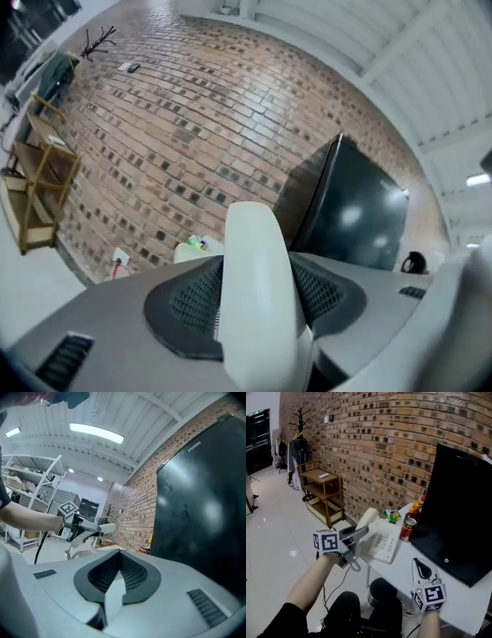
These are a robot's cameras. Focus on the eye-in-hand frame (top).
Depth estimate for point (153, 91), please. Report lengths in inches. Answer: 25.7 in
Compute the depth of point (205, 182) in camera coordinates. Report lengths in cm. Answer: 65.3 cm
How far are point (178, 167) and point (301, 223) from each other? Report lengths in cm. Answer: 61.3 cm
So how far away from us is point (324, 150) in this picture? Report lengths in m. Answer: 0.386 m
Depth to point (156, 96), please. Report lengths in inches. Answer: 25.7 in
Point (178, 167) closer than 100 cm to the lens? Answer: yes
